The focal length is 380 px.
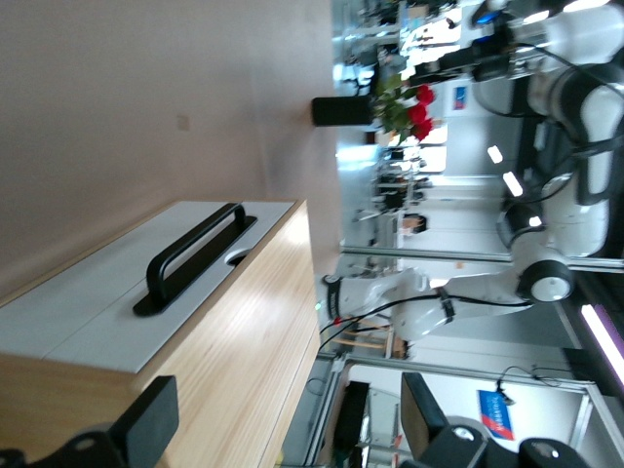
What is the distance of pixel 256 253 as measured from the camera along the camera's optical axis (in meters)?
0.38

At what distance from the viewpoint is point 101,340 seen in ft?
0.92

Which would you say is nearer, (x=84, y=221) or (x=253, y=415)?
(x=253, y=415)

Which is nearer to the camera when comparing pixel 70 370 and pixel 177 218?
pixel 70 370

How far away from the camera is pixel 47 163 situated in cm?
37.8

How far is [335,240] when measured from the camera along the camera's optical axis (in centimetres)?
169.8

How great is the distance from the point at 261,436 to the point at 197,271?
196mm

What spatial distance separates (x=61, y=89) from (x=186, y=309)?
0.28 metres

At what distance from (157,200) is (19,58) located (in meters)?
0.23

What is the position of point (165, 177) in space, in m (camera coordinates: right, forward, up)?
(-0.220, 0.554, 0.089)

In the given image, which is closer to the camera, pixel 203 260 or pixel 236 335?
pixel 236 335

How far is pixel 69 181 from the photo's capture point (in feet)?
1.32

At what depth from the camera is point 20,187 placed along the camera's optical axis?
0.35 meters

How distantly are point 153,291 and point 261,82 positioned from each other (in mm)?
679

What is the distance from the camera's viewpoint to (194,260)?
0.38 meters

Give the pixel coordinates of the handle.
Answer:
(191, 257)

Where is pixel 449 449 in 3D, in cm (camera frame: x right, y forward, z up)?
(3.5, 9.7, -5.5)

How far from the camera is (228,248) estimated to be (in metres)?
0.40
